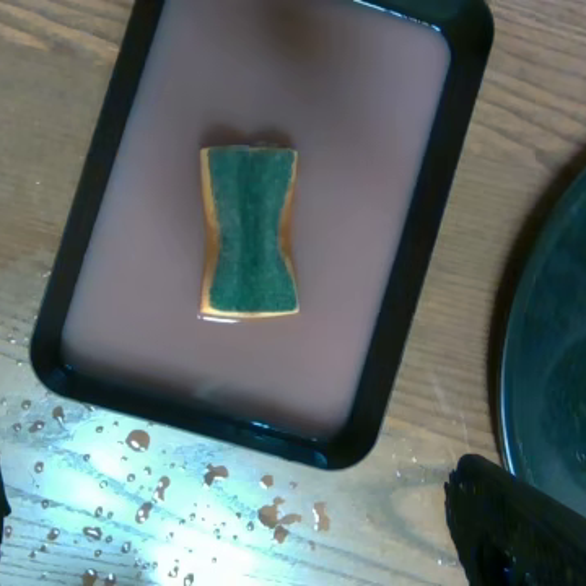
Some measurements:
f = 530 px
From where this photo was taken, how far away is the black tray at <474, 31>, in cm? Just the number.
31.1

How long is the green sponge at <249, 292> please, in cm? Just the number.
9.2

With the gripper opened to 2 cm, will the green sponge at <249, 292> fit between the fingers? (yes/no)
no

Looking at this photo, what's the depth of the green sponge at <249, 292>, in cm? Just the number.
28.5

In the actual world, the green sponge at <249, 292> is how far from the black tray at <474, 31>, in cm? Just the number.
20.7

